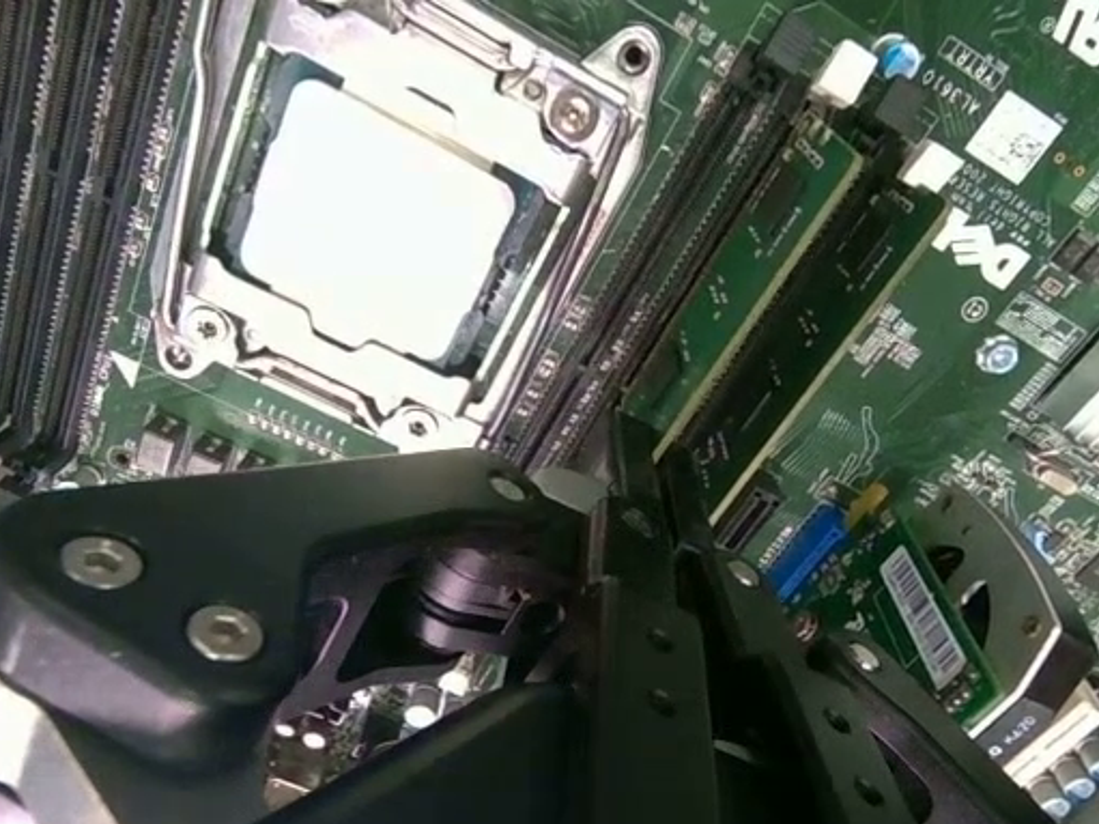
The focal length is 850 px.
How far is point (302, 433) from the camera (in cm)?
18.9
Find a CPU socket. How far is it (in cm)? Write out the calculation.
Pixel: (414, 177)
Edge pixels: (188, 159), (590, 253)
Apparent span = √((590 − 188)² + (253 − 159)²) = 413 px
Real span ≈ 7.6 cm
Distance = focal length × real span ÷ apparent span = 850 × 7.6 ÷ 413 = 15.6 cm
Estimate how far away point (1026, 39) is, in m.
0.14
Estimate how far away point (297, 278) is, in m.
0.16
